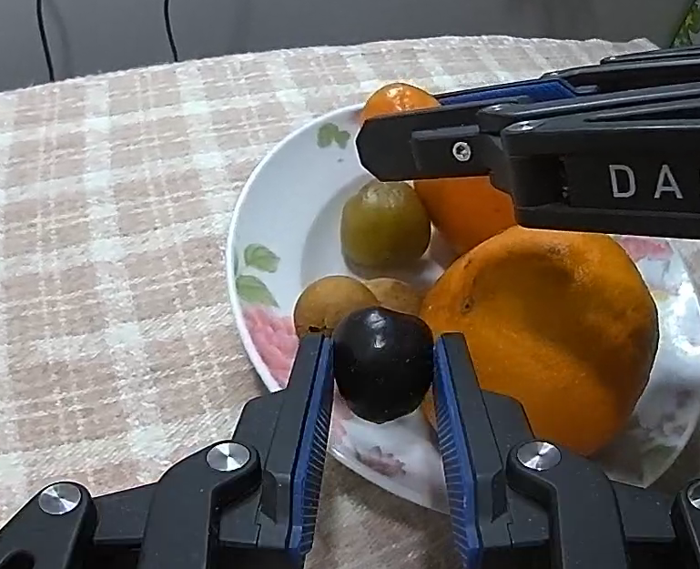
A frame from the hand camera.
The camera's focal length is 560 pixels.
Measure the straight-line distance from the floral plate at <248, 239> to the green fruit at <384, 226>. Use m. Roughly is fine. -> ~0.05 m
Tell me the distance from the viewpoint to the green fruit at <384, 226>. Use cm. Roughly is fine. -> It's 19 cm away.
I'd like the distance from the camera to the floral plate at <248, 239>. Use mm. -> I'd estimate 176 mm.
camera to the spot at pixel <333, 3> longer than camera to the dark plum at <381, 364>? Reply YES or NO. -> YES
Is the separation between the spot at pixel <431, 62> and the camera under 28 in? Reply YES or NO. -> YES
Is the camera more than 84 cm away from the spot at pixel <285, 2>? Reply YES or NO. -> NO
